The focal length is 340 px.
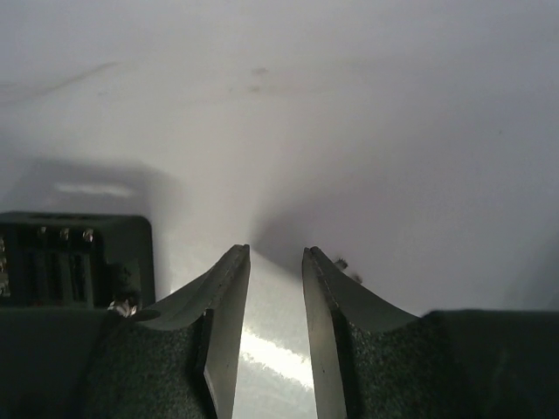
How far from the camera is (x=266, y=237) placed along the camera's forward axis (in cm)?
15.6

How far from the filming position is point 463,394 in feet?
0.10

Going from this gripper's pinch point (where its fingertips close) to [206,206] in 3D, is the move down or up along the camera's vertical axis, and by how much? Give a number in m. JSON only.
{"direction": "up", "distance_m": 0.020}

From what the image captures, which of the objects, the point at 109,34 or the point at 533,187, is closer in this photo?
the point at 533,187

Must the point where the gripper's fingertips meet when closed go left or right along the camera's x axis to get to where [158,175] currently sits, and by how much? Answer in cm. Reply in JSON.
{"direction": "left", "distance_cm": 5.3}

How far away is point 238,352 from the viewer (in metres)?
0.12

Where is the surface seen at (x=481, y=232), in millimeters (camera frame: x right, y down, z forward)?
(80, 8, 137)

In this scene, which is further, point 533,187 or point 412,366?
point 533,187

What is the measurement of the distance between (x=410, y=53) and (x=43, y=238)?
6.82 inches

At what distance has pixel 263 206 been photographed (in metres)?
0.15

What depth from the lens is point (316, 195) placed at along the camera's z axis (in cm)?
14.9

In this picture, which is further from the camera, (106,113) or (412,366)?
(106,113)

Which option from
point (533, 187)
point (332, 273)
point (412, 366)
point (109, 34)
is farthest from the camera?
point (109, 34)

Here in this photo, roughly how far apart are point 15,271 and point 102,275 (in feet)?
0.15

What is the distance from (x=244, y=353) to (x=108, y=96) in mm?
140

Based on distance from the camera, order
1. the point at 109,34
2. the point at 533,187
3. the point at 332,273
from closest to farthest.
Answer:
1. the point at 332,273
2. the point at 533,187
3. the point at 109,34

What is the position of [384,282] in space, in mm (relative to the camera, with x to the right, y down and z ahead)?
(44, 31, 148)

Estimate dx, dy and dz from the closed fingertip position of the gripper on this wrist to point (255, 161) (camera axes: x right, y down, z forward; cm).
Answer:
(-0.6, -4.0, 0.3)

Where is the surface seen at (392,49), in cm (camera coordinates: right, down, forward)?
(4.3, -6.4, 13.4)

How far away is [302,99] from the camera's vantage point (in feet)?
0.47

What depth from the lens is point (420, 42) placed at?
131mm

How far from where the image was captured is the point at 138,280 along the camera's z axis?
15.1 cm

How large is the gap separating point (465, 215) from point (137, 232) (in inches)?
5.61

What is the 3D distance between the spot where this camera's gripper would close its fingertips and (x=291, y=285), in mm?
20

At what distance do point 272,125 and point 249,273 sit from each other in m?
0.07

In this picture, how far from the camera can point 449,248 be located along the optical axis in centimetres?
14.1
